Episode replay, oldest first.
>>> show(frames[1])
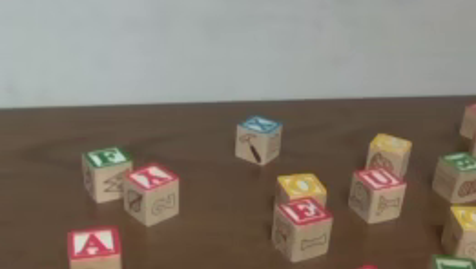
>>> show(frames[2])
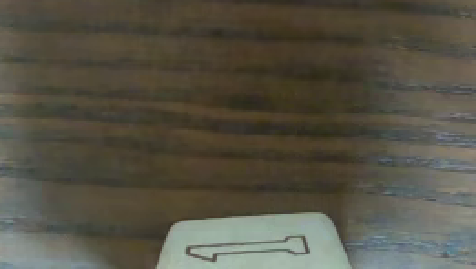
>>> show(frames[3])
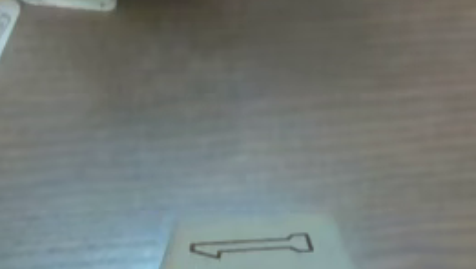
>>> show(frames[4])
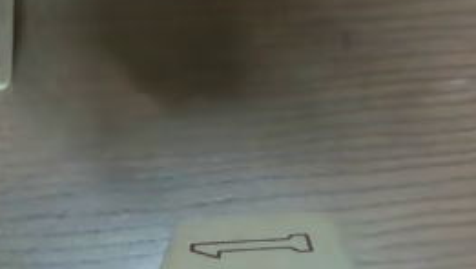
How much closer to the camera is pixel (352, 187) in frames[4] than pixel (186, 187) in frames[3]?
28 millimetres
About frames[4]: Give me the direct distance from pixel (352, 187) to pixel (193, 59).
approx. 61 millimetres
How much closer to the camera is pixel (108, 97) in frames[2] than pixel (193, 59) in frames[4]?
72 millimetres
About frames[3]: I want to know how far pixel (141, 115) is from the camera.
approx. 206 millimetres
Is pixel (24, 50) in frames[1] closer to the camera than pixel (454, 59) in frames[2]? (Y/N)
N
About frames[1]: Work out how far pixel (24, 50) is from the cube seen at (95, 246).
approx. 287 millimetres
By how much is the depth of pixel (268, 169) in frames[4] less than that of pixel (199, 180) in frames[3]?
32 millimetres
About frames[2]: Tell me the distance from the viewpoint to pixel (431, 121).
approx. 103 millimetres
